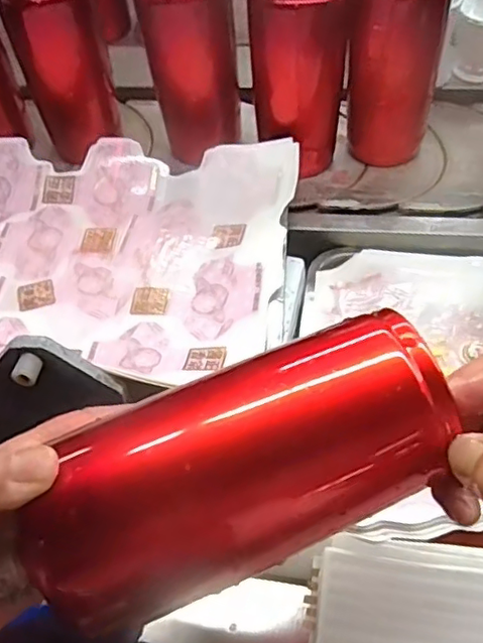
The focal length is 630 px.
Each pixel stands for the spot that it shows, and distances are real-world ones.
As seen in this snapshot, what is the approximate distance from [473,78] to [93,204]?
16.96 inches

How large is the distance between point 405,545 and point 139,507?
0.701ft

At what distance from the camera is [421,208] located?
0.59 metres

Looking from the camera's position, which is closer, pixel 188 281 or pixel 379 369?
pixel 379 369

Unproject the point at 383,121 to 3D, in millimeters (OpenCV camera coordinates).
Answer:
(137, -191, 620)

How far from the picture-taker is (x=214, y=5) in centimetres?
57.7

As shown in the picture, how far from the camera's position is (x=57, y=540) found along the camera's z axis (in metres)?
0.22

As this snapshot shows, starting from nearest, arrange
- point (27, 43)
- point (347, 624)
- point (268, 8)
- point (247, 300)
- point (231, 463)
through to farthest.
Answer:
point (231, 463) → point (347, 624) → point (247, 300) → point (268, 8) → point (27, 43)

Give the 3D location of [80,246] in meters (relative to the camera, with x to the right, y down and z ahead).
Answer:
(-0.140, -0.064, 0.556)

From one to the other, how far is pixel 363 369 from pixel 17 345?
0.767ft

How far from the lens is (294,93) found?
59.1 centimetres

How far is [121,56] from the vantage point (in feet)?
2.74

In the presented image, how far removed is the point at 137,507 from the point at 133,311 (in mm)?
289

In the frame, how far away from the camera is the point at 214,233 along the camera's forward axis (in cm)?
55.0

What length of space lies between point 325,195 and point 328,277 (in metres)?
0.11

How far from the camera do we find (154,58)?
2.008 ft

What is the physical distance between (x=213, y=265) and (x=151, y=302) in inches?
2.30

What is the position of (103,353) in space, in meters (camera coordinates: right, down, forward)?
(-0.103, 0.024, 0.467)

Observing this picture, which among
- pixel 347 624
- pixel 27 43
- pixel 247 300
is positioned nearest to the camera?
pixel 347 624

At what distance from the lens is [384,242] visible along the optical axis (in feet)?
1.89

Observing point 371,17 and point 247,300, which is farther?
point 371,17

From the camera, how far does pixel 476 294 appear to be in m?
0.53
